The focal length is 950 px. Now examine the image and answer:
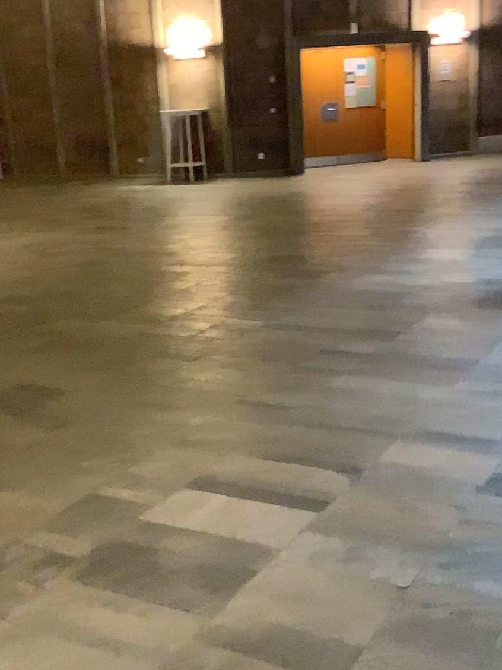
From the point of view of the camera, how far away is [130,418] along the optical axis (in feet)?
14.7

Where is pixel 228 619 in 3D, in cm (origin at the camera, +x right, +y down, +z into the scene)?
(-7, 82, 276)

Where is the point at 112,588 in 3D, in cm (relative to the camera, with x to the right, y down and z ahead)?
(-43, 79, 296)

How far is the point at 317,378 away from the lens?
4.92 metres

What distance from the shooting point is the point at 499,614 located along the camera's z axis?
271 centimetres

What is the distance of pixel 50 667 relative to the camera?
256 centimetres

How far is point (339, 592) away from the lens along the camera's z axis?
288 cm

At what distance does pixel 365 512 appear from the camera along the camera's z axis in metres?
3.41

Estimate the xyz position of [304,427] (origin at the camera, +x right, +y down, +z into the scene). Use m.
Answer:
(0.24, 0.42, 4.27)

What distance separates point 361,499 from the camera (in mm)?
3517

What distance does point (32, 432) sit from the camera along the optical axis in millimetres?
4353

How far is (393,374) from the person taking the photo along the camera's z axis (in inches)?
194
